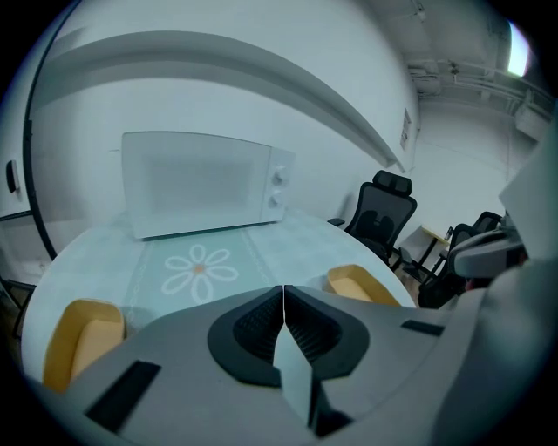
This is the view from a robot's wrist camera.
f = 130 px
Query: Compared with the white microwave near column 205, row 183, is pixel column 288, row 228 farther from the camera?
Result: yep
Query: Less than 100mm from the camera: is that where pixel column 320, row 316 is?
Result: yep
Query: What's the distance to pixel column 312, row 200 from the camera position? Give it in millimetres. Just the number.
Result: 1053
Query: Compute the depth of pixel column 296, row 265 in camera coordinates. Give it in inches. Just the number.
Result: 12.0
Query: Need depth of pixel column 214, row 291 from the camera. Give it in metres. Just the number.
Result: 0.199
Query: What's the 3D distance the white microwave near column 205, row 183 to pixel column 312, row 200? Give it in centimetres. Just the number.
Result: 89.1
